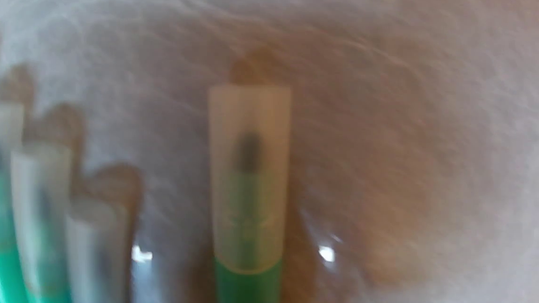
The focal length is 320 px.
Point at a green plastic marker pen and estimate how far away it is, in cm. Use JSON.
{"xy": [248, 117], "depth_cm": 5.8}
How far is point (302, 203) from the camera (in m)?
0.075
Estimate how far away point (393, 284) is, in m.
0.086
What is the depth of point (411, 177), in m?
0.074
